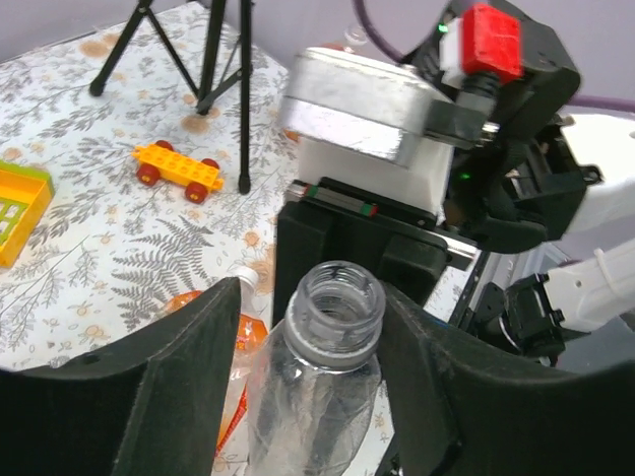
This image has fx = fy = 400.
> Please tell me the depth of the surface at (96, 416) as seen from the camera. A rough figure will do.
0.05 meters from the camera.
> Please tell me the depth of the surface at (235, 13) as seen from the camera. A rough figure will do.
0.79 meters from the camera.
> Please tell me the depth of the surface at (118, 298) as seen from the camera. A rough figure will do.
0.42 meters from the camera.
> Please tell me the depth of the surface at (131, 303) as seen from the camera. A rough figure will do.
0.43 meters from the camera.
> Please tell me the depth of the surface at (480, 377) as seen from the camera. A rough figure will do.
0.06 meters from the camera.
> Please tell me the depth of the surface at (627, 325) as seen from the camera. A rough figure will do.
0.70 meters from the camera.
